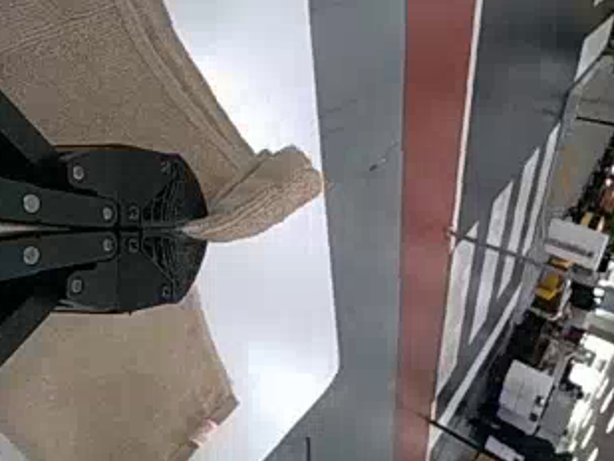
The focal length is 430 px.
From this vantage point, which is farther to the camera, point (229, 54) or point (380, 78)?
point (380, 78)

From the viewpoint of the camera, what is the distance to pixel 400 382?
3.73 metres

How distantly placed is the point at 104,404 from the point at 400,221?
94.27 inches

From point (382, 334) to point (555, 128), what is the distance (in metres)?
4.30

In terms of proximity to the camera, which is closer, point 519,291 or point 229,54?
point 229,54

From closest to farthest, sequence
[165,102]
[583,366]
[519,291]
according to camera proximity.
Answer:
1. [165,102]
2. [519,291]
3. [583,366]

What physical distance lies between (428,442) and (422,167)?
4.30 meters

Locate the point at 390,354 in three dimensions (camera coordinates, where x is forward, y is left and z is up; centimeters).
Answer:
(329.9, -65.5, -96.7)

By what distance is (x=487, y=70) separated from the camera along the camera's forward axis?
300.6cm

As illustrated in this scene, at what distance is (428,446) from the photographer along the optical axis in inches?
217.82

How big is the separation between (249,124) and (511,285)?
6.93m

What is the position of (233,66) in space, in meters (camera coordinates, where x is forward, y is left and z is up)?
(0.391, 0.064, 0.146)

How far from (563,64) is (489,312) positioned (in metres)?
3.34

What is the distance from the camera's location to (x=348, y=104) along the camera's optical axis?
1.86 meters

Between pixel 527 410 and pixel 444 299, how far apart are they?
191.08 inches

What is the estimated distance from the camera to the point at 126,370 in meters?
0.40

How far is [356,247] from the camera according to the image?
2339mm

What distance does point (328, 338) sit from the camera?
2.224ft

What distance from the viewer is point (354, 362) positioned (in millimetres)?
2804

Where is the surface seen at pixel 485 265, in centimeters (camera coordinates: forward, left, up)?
(483.3, -209.2, -40.8)

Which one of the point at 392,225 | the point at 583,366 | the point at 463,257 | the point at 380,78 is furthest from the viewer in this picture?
the point at 583,366

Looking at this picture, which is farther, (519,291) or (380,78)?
(519,291)

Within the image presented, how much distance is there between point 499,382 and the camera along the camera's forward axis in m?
7.45
